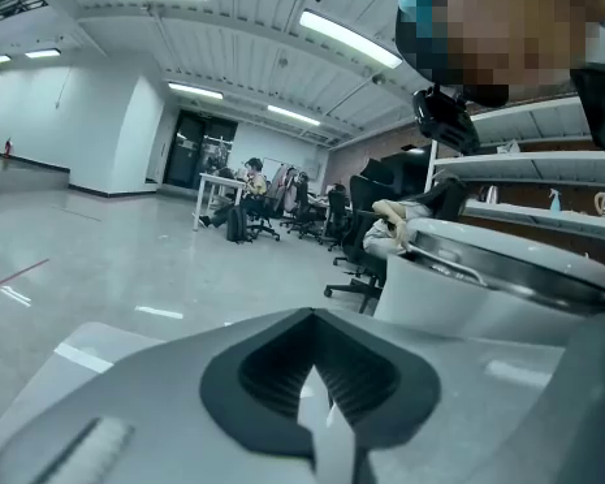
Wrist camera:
Estimate the camera's range to the point at (x=444, y=171). Write numbers in words.
One hundred seventy-seven centimetres.
Work out how far the point at (x=167, y=182) is from the camera's viewpoint. Write numbers in words.
Four hundred thirty-eight centimetres.
Depth to the point at (x=150, y=185), please. Write numbers in words.
Four hundred two centimetres.
Depth comparison between the point at (x=152, y=234) and the point at (x=171, y=53): which is farther?
The point at (x=171, y=53).
Given the point at (x=294, y=33) and the point at (x=243, y=86), return the one farther from the camera.
The point at (x=243, y=86).
